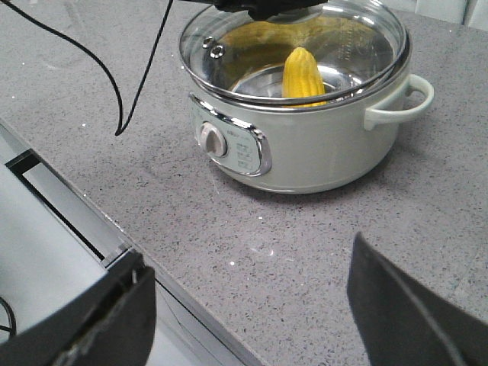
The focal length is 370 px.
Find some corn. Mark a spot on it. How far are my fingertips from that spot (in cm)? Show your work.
Where the fingertips would meet: at (251, 277), depth ≈ 11.7 cm
Corn: at (302, 79), depth ≈ 42.7 cm
Ahead = object depth - fingertip depth = 42.7 - 11.7 = 31.0 cm
Right of the fingertips ≈ 6.6 cm
Down from the fingertips ≈ -13.9 cm
Distance = √(ahead² + right² + down²) = √(31.0² + 6.6² + (-13.9)²) = 34.6 cm
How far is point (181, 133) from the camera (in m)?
0.538
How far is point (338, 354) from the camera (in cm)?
31.8
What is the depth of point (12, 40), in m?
0.804
